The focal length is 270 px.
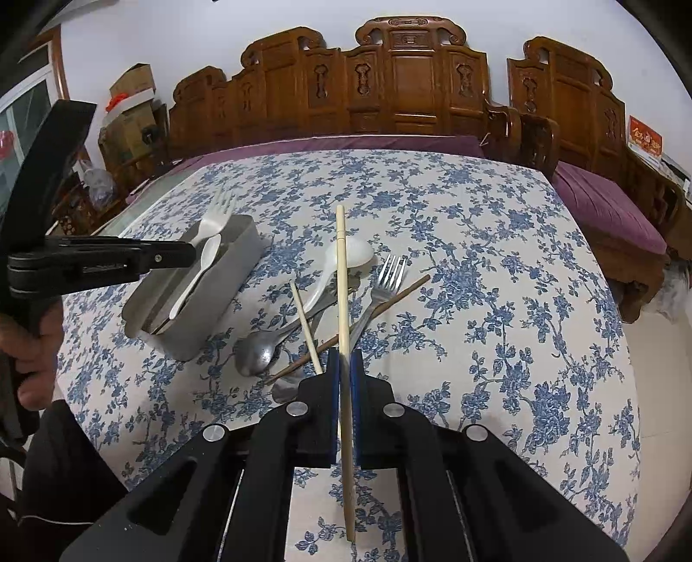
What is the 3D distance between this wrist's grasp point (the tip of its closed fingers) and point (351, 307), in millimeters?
155

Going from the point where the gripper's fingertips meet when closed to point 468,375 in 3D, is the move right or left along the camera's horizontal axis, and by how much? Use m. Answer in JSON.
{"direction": "right", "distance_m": 0.109}

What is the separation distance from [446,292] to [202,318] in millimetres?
270

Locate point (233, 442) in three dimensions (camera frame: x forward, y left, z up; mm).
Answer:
(67, 34, -46)

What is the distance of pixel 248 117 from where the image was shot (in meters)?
1.268

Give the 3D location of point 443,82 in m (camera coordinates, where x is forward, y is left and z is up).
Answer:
(0.871, -0.453, 0.954)

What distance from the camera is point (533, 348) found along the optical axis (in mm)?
213

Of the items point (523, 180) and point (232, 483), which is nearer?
point (232, 483)

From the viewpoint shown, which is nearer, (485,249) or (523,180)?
(485,249)

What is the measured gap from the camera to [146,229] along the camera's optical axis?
52.8cm

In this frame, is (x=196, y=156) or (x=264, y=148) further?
(x=196, y=156)

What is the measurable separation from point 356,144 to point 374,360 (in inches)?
40.65

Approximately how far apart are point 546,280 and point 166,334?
0.439 meters

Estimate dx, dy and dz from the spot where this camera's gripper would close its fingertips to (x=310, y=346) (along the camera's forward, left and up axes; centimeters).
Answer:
(11.9, 3.3, -1.6)

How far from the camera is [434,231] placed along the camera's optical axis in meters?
0.354

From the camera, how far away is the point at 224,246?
0.395 metres

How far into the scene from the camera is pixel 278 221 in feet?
1.396

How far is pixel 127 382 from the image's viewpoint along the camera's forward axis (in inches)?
9.43

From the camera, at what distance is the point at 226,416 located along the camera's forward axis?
0.211 meters

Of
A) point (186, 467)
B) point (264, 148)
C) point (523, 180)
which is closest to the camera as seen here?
point (186, 467)

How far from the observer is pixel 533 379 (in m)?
0.192

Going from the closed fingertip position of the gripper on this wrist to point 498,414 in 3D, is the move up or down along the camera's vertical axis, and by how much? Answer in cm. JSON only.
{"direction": "down", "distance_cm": 6.7}

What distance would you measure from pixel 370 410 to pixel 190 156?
2134mm

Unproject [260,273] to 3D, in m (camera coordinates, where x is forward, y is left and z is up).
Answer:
(0.341, 0.111, 0.025)

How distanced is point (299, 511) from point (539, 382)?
0.235m

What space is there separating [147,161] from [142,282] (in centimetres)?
183.4

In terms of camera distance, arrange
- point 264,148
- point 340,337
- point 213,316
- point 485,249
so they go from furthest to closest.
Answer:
point 264,148 > point 485,249 > point 213,316 > point 340,337
